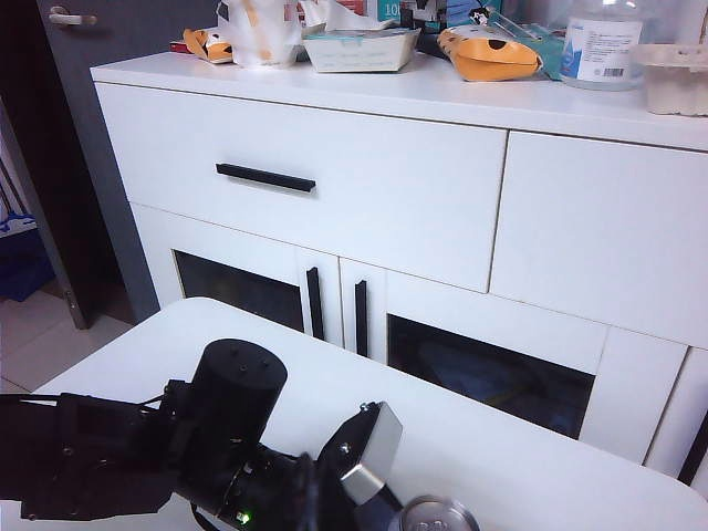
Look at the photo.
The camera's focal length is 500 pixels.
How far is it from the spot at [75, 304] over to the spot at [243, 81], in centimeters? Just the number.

163.4

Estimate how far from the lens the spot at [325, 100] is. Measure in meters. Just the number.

0.557

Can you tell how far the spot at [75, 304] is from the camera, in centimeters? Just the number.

189.8

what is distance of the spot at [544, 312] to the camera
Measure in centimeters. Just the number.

55.1

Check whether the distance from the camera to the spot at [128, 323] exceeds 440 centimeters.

no

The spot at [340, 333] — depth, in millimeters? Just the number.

732

